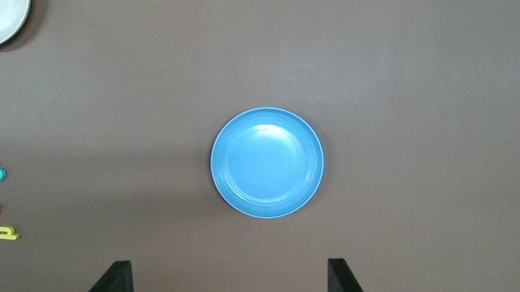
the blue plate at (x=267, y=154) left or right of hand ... Right
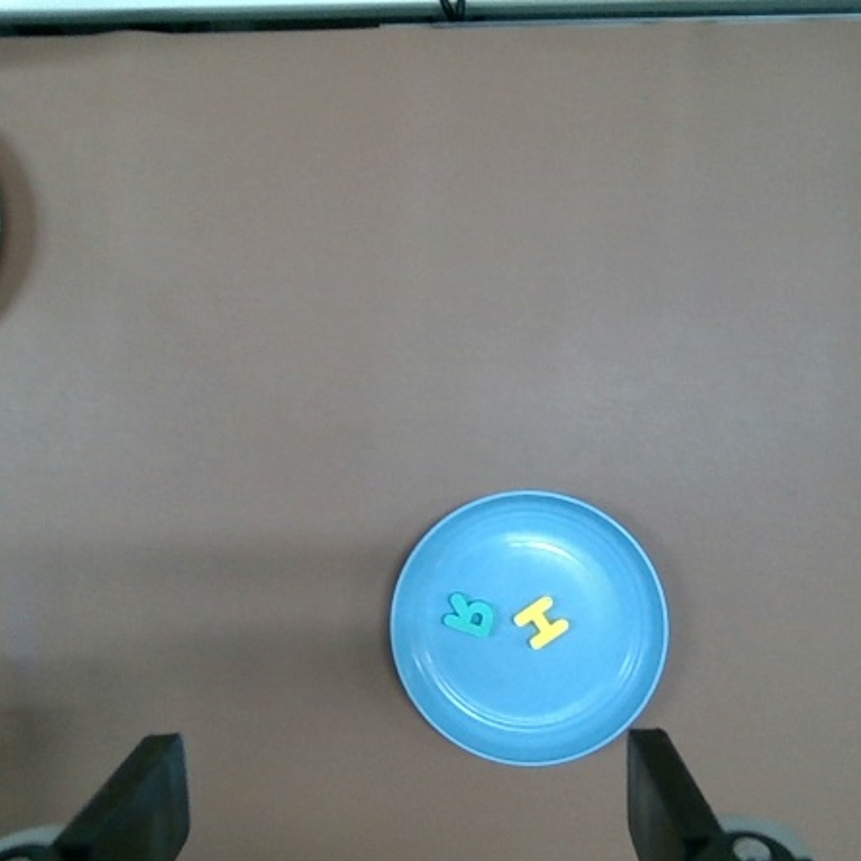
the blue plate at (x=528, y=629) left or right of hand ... Right
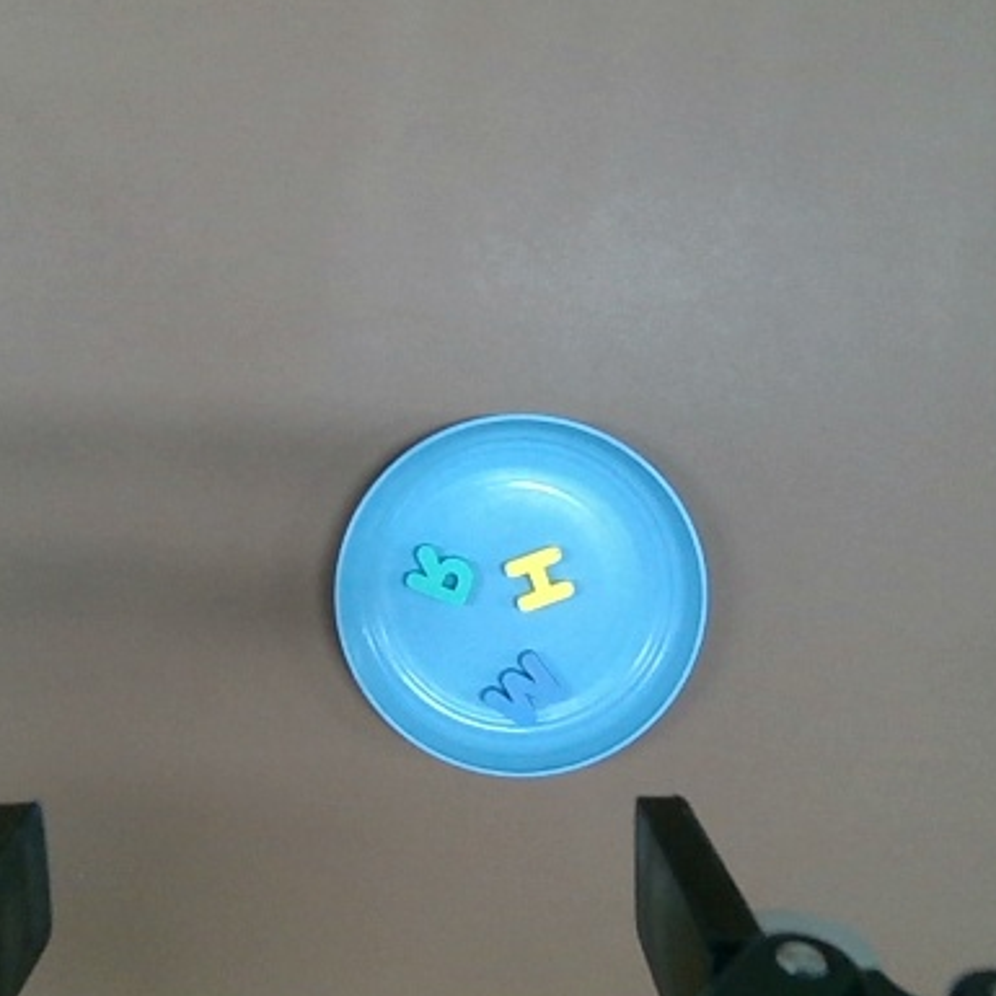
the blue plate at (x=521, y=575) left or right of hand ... Right
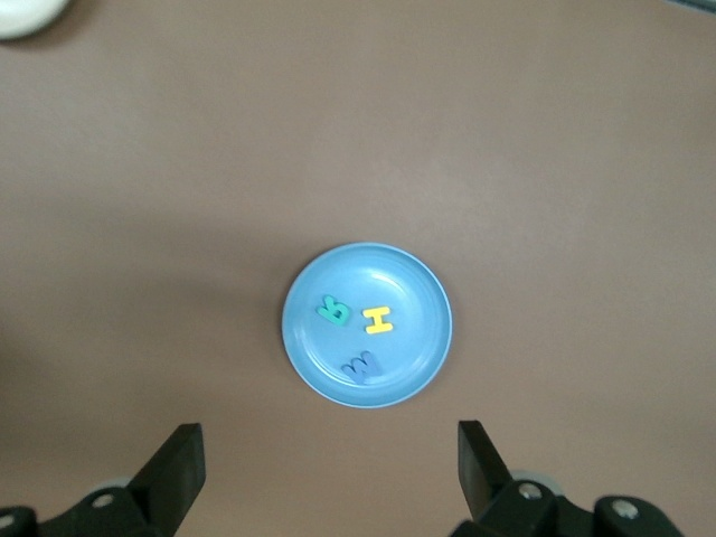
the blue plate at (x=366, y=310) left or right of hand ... Right
